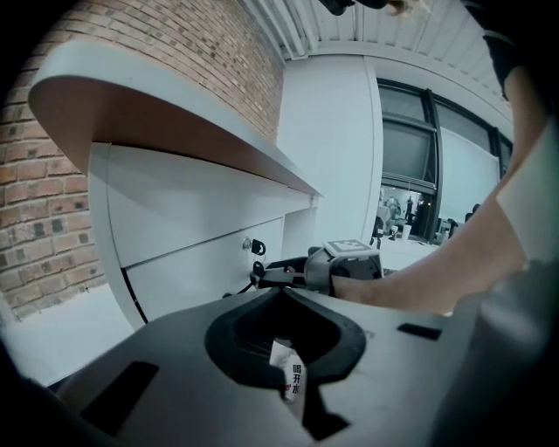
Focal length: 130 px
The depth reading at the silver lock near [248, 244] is 19.9 centimetres.
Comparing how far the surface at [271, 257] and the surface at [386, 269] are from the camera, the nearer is the surface at [271, 257].
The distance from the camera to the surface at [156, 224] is 7.9 centimetres.
